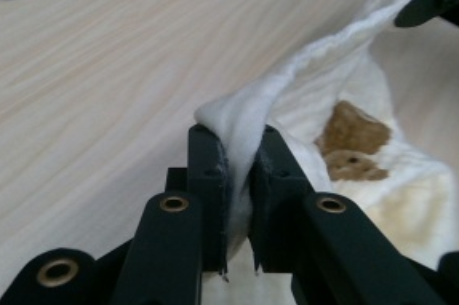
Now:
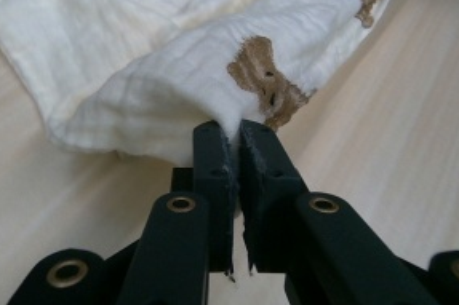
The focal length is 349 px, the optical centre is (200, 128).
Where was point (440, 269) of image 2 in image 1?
on the gripper
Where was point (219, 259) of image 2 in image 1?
on the gripper
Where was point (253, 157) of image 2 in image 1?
on the gripper
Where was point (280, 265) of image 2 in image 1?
on the gripper
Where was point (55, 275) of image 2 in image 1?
on the gripper
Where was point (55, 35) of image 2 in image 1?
hidden
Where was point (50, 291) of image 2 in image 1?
on the gripper
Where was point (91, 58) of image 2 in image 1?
hidden
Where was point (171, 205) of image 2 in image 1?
on the gripper
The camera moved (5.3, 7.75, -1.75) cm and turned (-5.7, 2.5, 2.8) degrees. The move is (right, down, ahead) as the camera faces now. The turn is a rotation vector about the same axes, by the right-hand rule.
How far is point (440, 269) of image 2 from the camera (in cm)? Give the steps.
In image 1: it moves with the camera, so can't triangulate
Depth ≈ 5.6 cm
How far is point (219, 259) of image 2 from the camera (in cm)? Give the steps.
In image 1: it moves with the camera, so can't triangulate
Depth ≈ 7.4 cm
